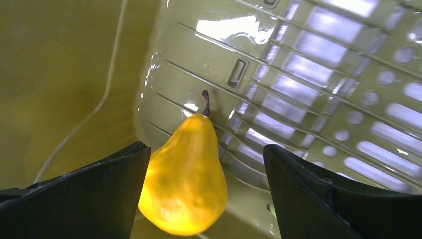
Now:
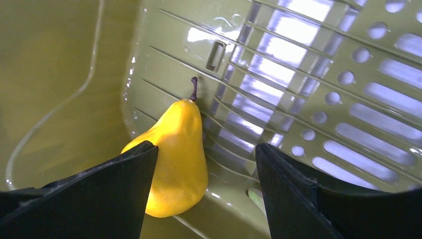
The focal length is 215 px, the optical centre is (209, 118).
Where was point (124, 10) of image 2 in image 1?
[141, 25]
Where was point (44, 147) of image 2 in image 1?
[62, 173]
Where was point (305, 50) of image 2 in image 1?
[331, 71]
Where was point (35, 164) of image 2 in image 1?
hidden
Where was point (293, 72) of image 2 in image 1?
[317, 92]
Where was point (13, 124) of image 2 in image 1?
[32, 154]
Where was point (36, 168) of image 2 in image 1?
hidden
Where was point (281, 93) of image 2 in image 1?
[304, 111]
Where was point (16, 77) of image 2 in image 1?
[36, 106]
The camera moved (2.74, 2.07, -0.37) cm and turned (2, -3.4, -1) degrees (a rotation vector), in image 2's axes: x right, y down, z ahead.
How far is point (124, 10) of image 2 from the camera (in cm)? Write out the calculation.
Same point in image 1: (141, 25)
Lens distortion: small
Without the rotation = (141, 25) rotated by (-2, 3.4, 1) degrees = (157, 34)
Parallax in x = 157 − 124 = 33 px
Pixels from centre = 157 − 209 = -52 px
Depth = (focal length × move right − pixels from centre × move ahead) / parallax = (215 × 2.74 − (-52) × (-0.37)) / 33 = (589.1 − 19.24) / 33 = 569.86 / 33 = 17.3 cm
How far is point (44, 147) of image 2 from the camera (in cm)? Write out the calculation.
Same point in image 1: (62, 173)
Lens distortion: small
Without the rotation = (62, 173) rotated by (-2, 3.4, 1) degrees = (78, 176)
Parallax in x = 78 − 44 = 34 px
Pixels from centre = 78 − 209 = -131 px
Depth = (focal length × move right − pixels from centre × move ahead) / parallax = (215 × 2.74 − (-131) × (-0.37)) / 34 = (589.1 − 48.47) / 34 = 540.63 / 34 = 15.9 cm
